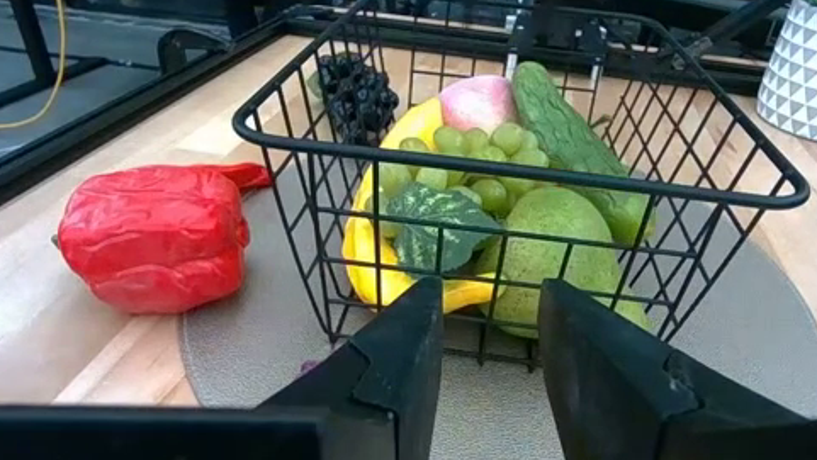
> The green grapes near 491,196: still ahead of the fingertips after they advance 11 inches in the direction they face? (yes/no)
no
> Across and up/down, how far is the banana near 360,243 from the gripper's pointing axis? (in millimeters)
54 millimeters left; 62 millimeters down
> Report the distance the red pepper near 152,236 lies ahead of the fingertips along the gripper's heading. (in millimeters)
157 millimeters
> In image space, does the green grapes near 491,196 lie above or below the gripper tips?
above
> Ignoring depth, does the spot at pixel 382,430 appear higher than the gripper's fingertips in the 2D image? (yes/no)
no
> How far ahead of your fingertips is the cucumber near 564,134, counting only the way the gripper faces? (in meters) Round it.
0.24 meters
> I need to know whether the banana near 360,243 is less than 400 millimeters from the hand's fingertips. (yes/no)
yes
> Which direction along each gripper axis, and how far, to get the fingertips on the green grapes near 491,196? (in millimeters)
15 millimeters right; 41 millimeters down; 186 millimeters forward
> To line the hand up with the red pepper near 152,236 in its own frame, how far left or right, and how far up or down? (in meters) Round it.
0.16 meters left; 0.05 meters down
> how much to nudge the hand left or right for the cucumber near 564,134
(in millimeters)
64 millimeters right
